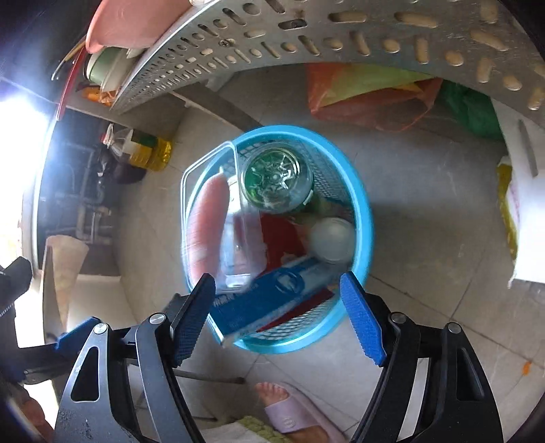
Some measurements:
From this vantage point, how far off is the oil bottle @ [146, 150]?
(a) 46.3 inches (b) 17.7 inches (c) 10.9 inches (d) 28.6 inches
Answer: (d)
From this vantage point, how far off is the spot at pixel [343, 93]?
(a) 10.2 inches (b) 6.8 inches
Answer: (a)
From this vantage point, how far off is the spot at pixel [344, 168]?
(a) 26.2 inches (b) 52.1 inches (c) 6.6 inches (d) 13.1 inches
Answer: (c)
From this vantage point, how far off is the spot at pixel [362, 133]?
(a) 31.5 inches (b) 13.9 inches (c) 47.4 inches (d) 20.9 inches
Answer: (b)
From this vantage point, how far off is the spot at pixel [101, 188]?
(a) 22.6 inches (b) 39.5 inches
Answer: (b)
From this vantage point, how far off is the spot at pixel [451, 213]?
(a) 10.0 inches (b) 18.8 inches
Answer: (a)
